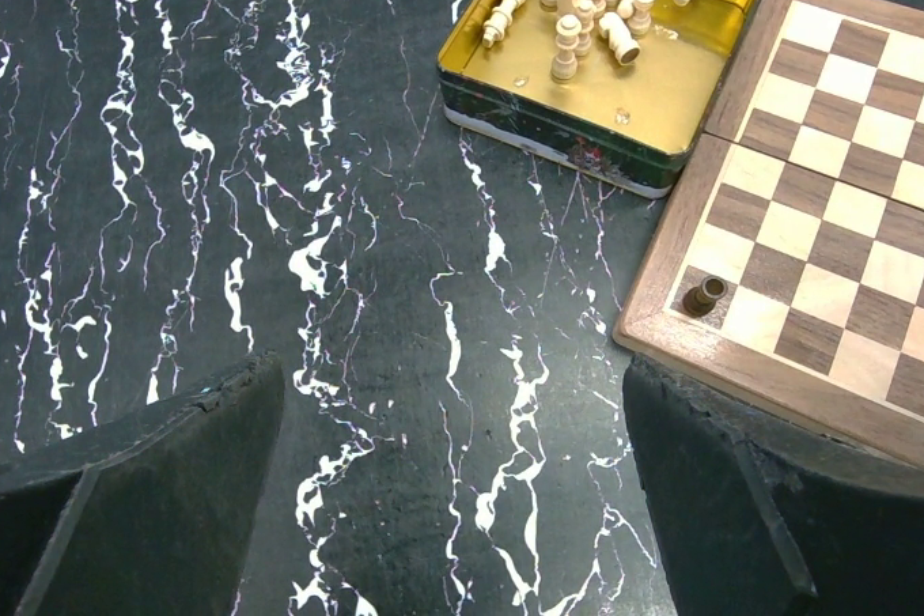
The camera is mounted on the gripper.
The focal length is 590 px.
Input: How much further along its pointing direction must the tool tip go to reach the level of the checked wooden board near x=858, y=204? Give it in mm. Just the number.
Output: 183
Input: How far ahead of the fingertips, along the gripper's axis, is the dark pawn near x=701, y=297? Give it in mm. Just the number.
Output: 121
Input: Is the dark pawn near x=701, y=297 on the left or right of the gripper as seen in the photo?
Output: right
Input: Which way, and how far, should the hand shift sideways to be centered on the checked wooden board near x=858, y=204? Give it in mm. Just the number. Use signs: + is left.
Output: -240
